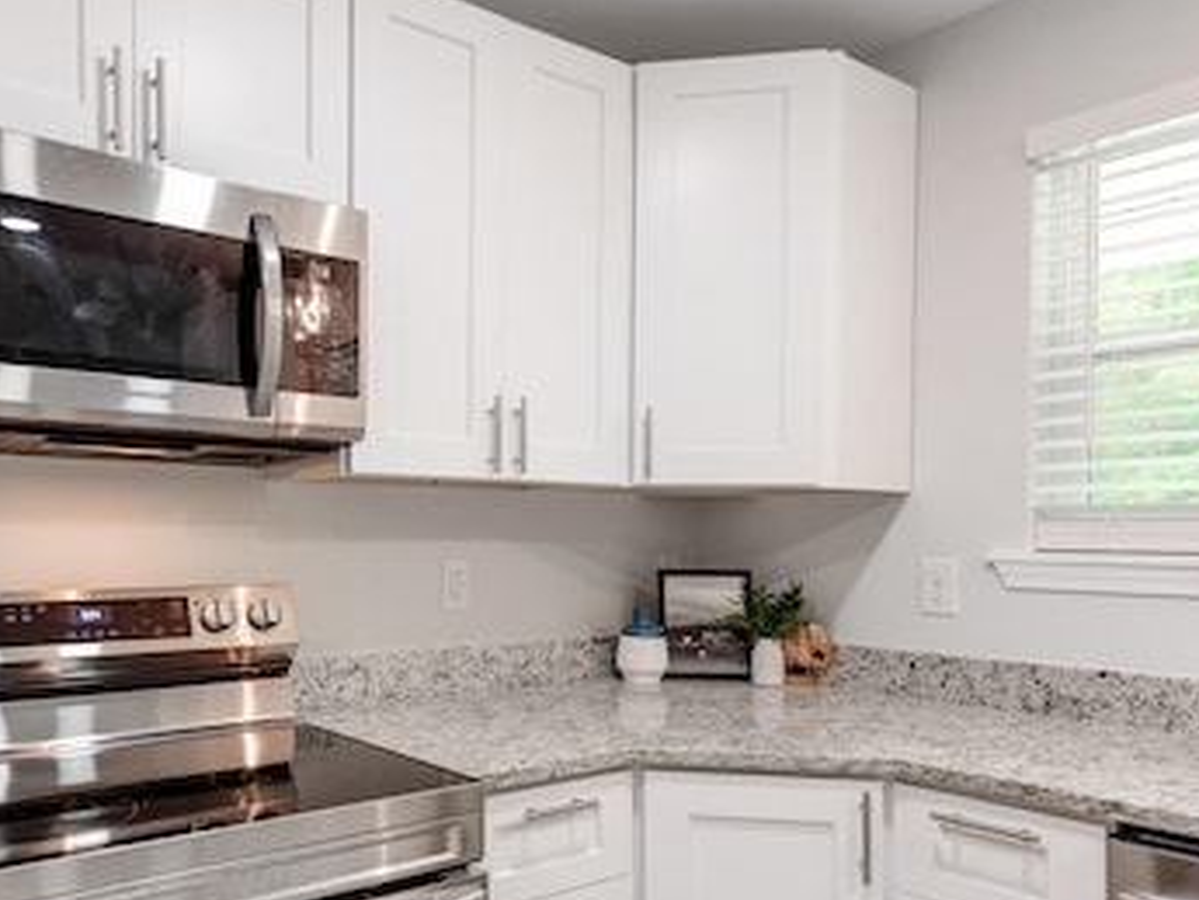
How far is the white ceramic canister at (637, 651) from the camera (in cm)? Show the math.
Edges: (643, 605), (643, 686)
Real size ≈ 18.9 cm
Size in the image = 686 - 605 = 81 px
Focal length ≈ 1090 px
Distance = focal length · real size / size in the image = 1090 · 18.9 / 81 = 254.3 cm
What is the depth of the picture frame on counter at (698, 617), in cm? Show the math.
Edges: (704, 568), (704, 678)
Real size ≈ 26.5 cm
Size in the image = 678 - 568 = 110 px
Distance = focal length · real size / size in the image = 1090 · 26.5 / 110 = 262.6 cm
